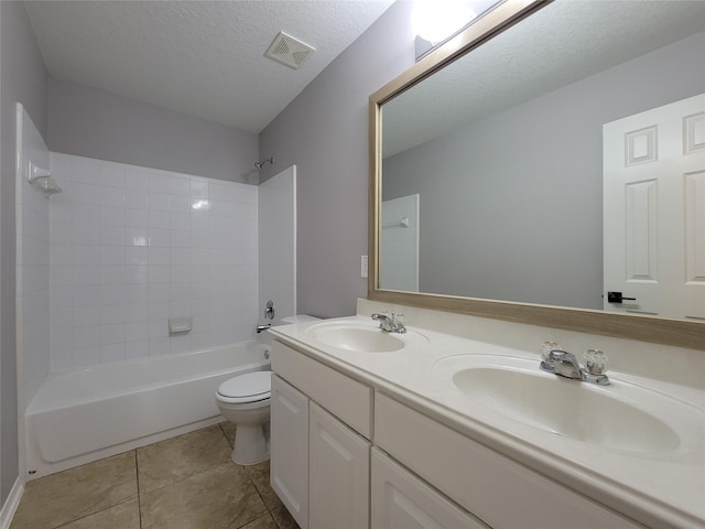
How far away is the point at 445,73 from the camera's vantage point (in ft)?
3.84

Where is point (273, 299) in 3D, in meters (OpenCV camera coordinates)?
(-0.69, 0.31, 2.46)

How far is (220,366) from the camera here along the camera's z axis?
243 centimetres

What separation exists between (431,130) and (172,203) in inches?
84.1

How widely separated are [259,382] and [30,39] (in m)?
2.25

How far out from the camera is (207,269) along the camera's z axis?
8.14 ft

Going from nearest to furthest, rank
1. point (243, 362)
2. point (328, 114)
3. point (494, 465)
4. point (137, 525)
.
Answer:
point (494, 465) → point (137, 525) → point (328, 114) → point (243, 362)

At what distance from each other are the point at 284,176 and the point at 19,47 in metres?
1.44

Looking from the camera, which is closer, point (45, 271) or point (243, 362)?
point (45, 271)

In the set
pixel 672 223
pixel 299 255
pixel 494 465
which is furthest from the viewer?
pixel 299 255

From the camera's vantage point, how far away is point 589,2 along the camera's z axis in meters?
0.82

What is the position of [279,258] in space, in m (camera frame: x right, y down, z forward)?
(-0.62, -0.05, 2.38)

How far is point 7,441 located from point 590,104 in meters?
2.54

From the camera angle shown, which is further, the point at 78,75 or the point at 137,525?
the point at 78,75

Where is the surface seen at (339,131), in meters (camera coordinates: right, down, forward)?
(-0.08, -0.80, 1.69)

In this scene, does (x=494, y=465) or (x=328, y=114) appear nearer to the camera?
(x=494, y=465)

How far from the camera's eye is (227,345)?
8.28ft

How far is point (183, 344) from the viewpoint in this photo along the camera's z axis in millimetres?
2350

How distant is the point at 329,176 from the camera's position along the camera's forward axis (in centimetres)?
178

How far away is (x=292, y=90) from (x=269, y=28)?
1.80ft

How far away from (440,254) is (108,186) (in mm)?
2422

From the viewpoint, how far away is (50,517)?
1208 mm

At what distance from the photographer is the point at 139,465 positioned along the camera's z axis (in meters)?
1.54
